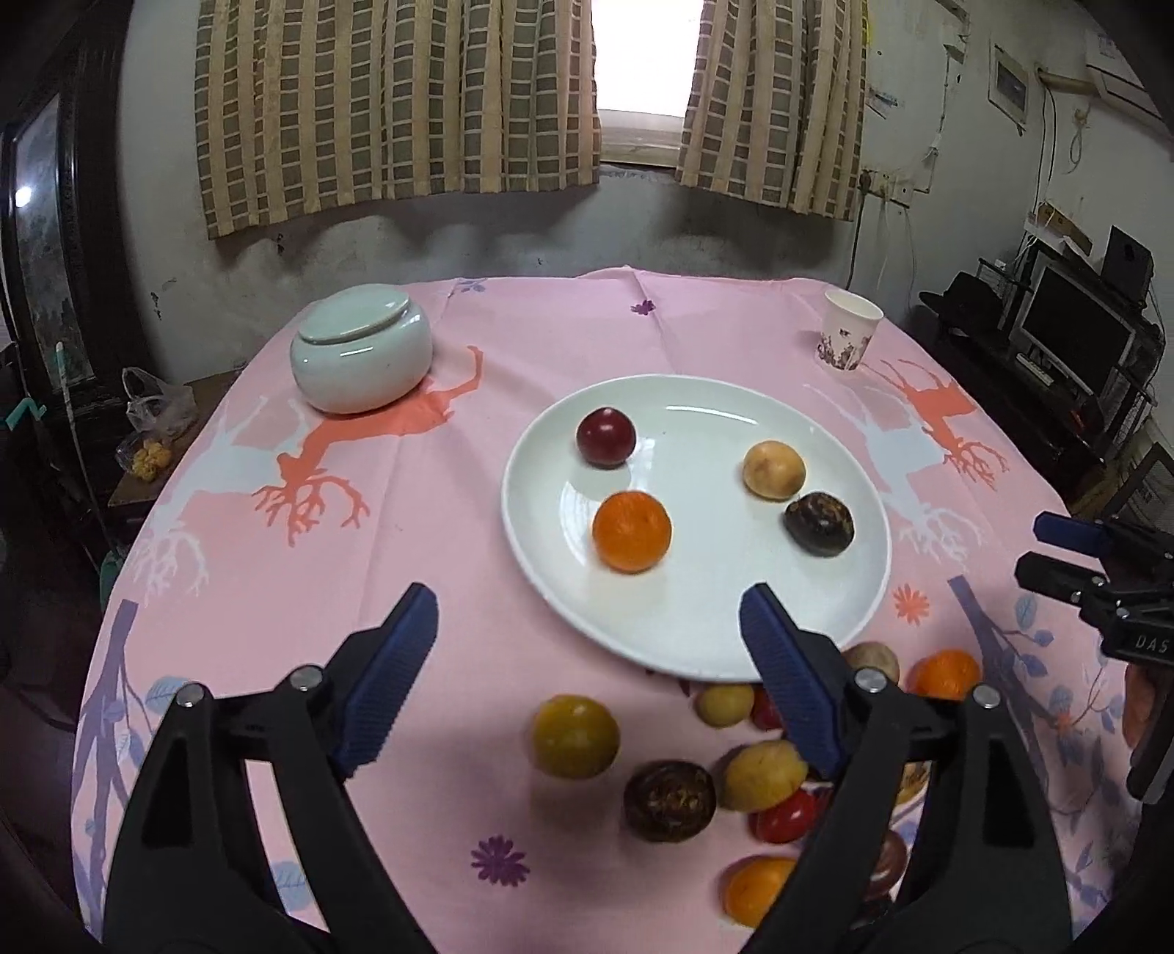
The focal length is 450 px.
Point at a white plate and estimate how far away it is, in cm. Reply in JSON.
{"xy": [704, 630], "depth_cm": 22.7}
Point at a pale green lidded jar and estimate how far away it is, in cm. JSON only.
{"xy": [360, 358], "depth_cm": 32.7}
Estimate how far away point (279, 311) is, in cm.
90.0
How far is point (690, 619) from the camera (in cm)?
23.3
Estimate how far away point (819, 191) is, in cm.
76.6
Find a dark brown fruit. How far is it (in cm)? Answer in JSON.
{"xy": [819, 523], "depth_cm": 25.7}
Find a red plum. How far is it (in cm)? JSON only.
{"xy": [604, 438], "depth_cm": 30.2}
